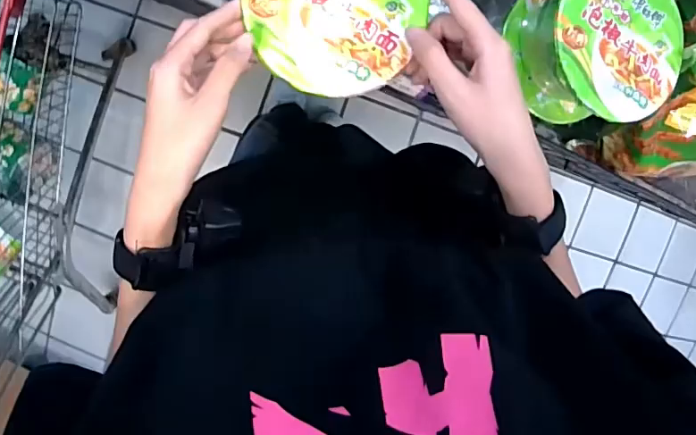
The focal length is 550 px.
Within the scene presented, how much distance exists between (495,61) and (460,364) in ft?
0.630

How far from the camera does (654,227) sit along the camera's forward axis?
1664mm

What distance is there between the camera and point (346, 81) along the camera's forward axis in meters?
0.389

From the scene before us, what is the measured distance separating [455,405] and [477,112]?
0.618 ft

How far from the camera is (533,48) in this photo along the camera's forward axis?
1.575ft

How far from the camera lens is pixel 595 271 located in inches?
67.92

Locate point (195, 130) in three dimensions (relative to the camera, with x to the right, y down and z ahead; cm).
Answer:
(-9.5, -5.3, 33.0)

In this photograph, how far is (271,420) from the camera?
258 mm

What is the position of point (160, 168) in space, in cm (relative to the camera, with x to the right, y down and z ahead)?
(-11.8, -2.9, 33.2)

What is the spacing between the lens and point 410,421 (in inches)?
10.12

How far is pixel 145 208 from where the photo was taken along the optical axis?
1.106 feet

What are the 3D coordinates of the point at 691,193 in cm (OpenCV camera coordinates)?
(48.5, -1.2, 67.1)

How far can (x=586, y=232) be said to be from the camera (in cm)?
167.1

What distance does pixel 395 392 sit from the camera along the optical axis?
275 millimetres
